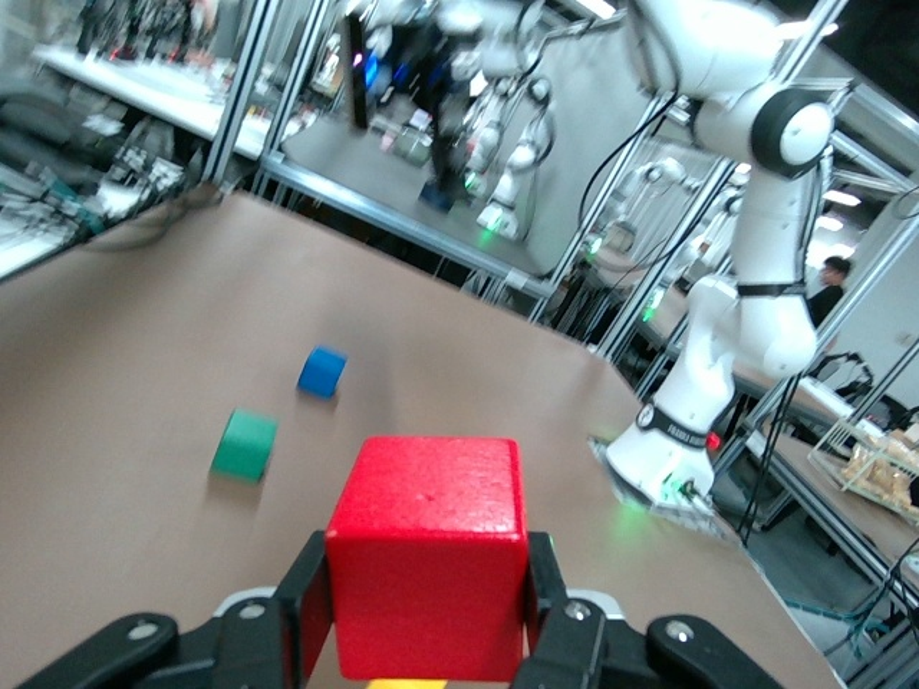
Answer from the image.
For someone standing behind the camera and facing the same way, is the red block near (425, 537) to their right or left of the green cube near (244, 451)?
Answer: right
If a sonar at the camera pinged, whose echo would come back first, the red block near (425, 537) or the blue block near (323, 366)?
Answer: the red block
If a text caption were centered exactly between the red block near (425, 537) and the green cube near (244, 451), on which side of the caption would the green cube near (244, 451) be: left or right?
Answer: left
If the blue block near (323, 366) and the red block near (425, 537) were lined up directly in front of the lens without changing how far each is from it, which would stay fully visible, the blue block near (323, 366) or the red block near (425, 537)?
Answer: the red block
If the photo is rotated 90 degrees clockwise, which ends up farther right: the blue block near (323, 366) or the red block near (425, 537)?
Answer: the blue block
